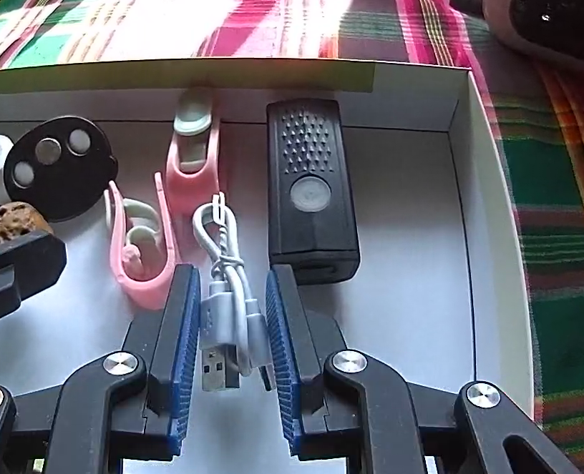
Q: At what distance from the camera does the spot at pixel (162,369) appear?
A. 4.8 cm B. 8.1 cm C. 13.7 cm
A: B
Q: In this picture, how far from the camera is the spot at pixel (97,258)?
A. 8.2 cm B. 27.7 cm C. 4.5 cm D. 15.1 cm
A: D
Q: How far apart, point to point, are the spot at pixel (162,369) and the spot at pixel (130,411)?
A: 1.1 cm
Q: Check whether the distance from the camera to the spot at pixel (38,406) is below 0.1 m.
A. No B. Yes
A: B
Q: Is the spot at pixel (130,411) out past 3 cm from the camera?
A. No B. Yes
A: B
